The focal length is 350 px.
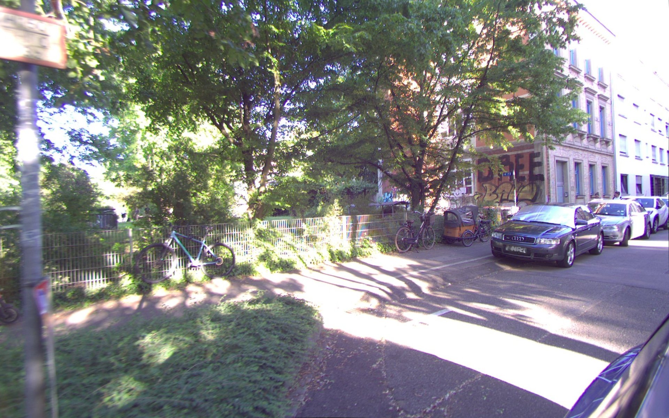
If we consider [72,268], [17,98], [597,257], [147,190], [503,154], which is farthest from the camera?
[503,154]

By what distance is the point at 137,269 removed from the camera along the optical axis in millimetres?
6683

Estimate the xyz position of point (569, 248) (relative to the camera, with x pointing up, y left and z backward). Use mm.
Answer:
(-941, -5397, -7810)

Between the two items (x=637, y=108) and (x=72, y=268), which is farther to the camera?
(x=637, y=108)

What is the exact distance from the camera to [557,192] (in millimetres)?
17031

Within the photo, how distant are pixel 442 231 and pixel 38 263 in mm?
10766

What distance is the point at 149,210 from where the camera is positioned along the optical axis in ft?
27.5

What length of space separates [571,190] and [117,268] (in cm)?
2050

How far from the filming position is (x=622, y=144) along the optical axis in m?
23.7

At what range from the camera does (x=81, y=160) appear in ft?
47.7

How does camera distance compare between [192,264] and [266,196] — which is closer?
[192,264]

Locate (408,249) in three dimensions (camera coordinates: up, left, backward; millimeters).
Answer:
(-1223, -2246, -9945)

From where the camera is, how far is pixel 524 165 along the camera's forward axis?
17529 millimetres

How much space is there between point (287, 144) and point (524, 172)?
541 inches

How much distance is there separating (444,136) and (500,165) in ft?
17.9

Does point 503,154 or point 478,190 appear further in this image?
point 478,190

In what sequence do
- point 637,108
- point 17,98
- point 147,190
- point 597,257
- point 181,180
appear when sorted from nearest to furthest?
1. point 181,180
2. point 147,190
3. point 597,257
4. point 17,98
5. point 637,108

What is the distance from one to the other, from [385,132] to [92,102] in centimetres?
1073

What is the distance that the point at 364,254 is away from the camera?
947 centimetres

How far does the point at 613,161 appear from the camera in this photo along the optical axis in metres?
22.4

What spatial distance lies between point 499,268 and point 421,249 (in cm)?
264

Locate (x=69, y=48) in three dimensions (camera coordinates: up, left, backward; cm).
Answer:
(65, 112, -149)

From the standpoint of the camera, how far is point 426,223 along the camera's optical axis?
416 inches
